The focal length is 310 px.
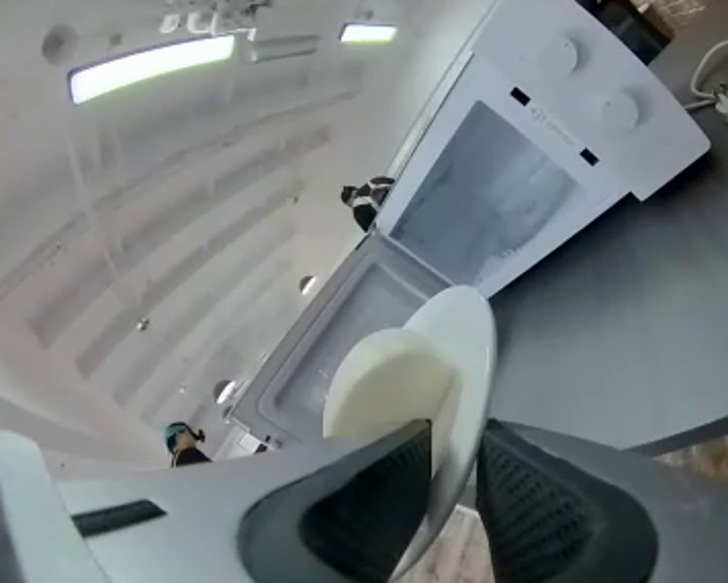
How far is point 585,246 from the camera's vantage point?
322mm

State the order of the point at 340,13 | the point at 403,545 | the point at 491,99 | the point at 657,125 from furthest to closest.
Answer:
the point at 340,13, the point at 491,99, the point at 657,125, the point at 403,545

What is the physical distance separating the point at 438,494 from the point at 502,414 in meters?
0.249

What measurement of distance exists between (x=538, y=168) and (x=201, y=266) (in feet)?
16.610

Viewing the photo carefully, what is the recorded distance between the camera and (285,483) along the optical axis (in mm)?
67

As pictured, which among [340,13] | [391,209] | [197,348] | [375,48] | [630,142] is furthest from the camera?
[197,348]

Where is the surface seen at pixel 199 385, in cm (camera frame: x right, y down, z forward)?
(-308.8, 172.1, 566.0)

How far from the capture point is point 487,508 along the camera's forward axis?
91 millimetres

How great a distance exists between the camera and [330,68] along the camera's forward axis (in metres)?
4.051

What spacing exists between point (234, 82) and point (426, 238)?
3547 mm

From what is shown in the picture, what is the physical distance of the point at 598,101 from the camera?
0.641 feet

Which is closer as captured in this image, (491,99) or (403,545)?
(403,545)

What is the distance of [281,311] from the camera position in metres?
6.053

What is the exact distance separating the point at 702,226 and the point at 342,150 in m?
5.947

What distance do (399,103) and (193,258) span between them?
4.012 meters

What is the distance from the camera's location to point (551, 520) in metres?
0.059

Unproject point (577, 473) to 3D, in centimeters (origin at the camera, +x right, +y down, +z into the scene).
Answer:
(4.9, 4.6, 5.8)

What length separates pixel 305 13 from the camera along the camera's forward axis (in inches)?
85.62

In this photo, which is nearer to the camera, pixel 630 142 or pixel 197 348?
pixel 630 142

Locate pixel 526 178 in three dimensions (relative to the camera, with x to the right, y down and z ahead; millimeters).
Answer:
(200, -144, 335)

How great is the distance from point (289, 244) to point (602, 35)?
608.0cm

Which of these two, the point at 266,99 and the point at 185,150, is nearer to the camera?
the point at 185,150

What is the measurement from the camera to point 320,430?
41.6 centimetres
